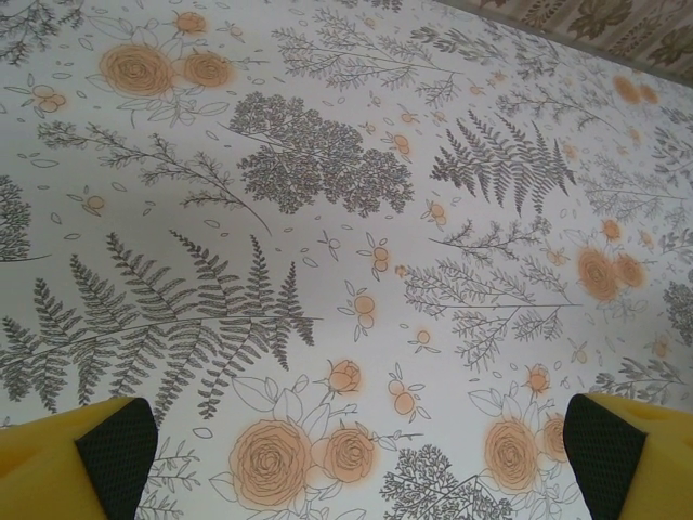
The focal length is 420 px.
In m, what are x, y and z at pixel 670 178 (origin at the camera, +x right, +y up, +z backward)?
(0.340, 0.088, -0.443)

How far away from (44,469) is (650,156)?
54.6 cm

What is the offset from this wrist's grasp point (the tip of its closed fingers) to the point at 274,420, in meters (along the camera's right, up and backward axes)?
(-0.040, -0.047, -0.120)

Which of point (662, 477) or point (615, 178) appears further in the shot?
point (615, 178)

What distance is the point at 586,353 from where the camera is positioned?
1.012ft

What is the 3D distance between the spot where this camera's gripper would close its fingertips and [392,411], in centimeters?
15.5

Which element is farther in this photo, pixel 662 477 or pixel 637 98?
pixel 637 98

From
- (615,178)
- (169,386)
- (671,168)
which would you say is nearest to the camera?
(169,386)

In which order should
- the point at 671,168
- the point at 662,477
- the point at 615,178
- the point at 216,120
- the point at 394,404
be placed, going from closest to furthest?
the point at 662,477
the point at 394,404
the point at 216,120
the point at 615,178
the point at 671,168

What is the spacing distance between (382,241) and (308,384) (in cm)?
10.4

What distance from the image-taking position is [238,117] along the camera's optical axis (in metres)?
0.27

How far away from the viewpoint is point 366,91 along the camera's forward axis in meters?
0.32

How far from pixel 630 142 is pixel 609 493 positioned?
0.47 meters

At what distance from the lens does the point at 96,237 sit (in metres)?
0.21

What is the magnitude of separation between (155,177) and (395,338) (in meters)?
0.17

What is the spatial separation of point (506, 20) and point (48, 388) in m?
0.52

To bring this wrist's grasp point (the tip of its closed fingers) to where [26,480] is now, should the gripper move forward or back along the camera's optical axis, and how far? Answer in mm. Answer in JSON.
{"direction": "back", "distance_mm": 34}

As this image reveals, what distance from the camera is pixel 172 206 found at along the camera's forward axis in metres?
0.23

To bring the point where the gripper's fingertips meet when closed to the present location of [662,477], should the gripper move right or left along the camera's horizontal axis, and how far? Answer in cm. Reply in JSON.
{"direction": "right", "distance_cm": 4.7}

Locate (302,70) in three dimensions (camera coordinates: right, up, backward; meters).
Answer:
(-0.035, 0.138, -0.305)

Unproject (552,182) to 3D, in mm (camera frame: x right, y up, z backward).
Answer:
(177, 68, -366)

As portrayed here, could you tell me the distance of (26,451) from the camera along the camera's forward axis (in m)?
0.07

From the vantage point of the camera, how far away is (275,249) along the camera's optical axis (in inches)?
9.74

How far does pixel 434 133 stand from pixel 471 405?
203 mm

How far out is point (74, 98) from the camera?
23.5cm

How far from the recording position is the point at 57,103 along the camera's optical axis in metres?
0.23

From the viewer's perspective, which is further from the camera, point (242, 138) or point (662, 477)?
point (242, 138)
